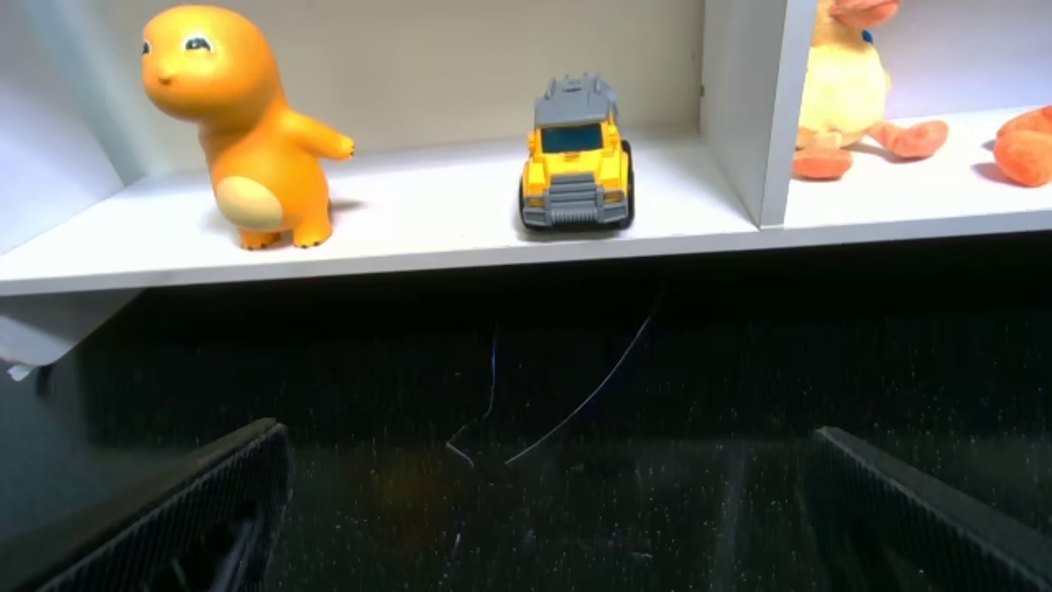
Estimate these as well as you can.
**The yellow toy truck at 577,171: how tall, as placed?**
The yellow toy truck at 577,171 rises 70 mm from the shelf.

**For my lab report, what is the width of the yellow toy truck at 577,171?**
To fit around the yellow toy truck at 577,171, the fingers should spread 54 mm.

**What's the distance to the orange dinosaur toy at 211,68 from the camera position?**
The orange dinosaur toy at 211,68 is at a depth of 255 mm.

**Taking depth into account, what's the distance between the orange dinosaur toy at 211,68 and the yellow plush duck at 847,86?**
As the crow flies, the orange dinosaur toy at 211,68 to the yellow plush duck at 847,86 is 354 mm.

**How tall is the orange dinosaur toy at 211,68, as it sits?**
As it sits, the orange dinosaur toy at 211,68 is 131 mm tall.

